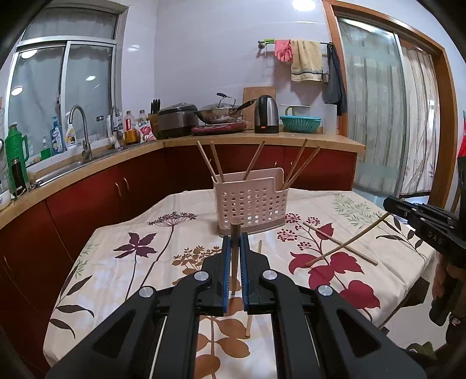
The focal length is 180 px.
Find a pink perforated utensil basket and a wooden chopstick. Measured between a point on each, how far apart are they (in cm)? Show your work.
Pink perforated utensil basket: pixel (256, 200), depth: about 42.1 cm
Wooden chopstick: pixel (203, 153), depth: about 41.8 cm
Offset across the image: about 17.1 cm
Depth offset = 42.1 - 41.8 = 0.3 cm
Straight-line distance = sqrt(offset across the image^2 + depth offset^2) = sqrt(17.1^2 + 0.3^2) = 17.1 cm
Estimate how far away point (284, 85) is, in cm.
114.3
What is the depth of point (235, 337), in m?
0.207
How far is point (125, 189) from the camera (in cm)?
78.4
